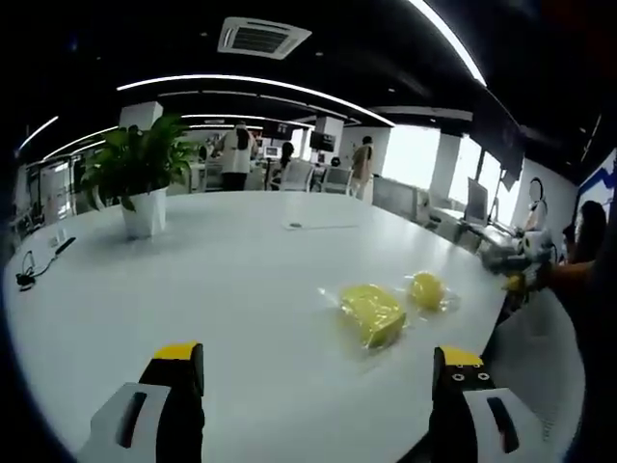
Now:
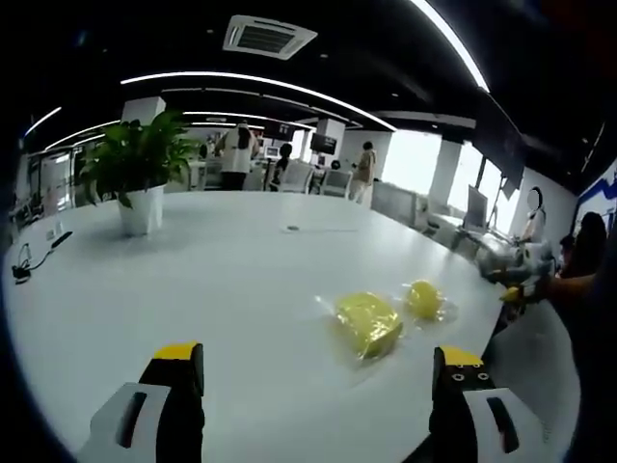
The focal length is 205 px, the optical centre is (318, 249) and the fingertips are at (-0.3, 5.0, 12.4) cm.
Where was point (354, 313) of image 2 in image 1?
[358, 304]
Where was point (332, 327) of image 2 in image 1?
[336, 319]
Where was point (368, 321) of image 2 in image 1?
[372, 312]
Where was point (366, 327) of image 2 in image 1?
[371, 317]
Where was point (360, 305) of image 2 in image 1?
[363, 296]
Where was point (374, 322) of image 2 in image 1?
[378, 312]
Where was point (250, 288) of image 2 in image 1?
[254, 284]
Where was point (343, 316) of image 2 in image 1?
[347, 308]
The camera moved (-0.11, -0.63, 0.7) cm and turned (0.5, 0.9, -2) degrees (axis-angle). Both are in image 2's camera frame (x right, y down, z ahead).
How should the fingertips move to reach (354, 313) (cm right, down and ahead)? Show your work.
In image 1: (358, 304)
Lens distortion: small
With the camera's turn undone = (358, 304) rotated by (-0.5, -0.9, 2) degrees = (353, 307)
Disparity in y = 307 − 313 = -6 px, too small to triangulate
Estimated depth ≈ 27.5 cm
Right of the camera ≈ 5.1 cm
Down from the camera ≈ 8.9 cm
From the fingertips = (right, down, depth) − fingertips = (5.1, 8.9, 27.5) − (-0.3, 5.0, 12.4) = (5.4, 3.9, 15.1) cm
Between the fingers? no
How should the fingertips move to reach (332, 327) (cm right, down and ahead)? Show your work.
In image 1: (336, 319)
Lens distortion: small
With the camera's turn undone = (336, 319) rotated by (-0.5, -0.9, 2) degrees = (330, 321)
Disparity in y = 321 − 327 = -6 px, too small to triangulate
Estimated depth ≈ 29.1 cm
Right of the camera ≈ 2.0 cm
Down from the camera ≈ 11.7 cm
From the fingertips = (right, down, depth) − fingertips = (2.0, 11.7, 29.1) − (-0.3, 5.0, 12.4) = (2.3, 6.7, 16.7) cm
Between the fingers? no
